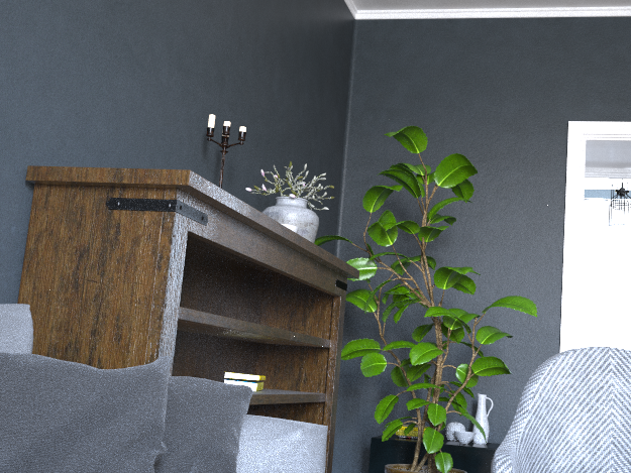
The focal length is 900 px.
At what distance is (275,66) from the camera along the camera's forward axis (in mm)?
4251

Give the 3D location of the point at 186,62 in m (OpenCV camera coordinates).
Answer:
(-0.47, -0.64, 3.30)

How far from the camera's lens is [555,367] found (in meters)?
2.00

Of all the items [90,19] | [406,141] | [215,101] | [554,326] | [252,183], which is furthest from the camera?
[554,326]

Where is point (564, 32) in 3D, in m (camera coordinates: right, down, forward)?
(1.52, -1.24, 5.33)

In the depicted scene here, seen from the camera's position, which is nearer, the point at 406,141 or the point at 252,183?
the point at 252,183

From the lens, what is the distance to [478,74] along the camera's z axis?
544cm

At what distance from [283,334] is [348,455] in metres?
2.22

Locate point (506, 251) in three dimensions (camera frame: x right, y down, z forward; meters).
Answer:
(1.12, 0.09, 5.21)

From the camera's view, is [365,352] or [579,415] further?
[365,352]

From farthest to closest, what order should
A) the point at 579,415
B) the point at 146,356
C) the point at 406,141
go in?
the point at 406,141 > the point at 146,356 > the point at 579,415

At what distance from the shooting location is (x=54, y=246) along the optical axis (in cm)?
235

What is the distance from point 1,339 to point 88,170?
67 cm

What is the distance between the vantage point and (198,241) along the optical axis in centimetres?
324

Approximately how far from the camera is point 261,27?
406cm

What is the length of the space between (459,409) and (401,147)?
6.09 ft

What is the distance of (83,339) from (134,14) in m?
1.16

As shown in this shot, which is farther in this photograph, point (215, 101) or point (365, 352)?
point (365, 352)

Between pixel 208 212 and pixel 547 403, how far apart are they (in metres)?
1.05

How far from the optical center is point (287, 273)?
3.19 meters

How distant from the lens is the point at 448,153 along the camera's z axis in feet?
17.7

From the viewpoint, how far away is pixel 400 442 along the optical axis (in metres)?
4.67

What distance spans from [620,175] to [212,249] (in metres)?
3.61
